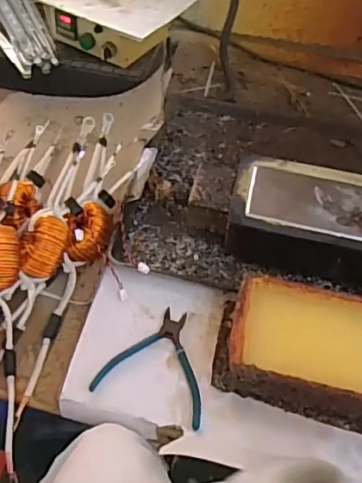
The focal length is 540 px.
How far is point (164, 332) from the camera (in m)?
0.635
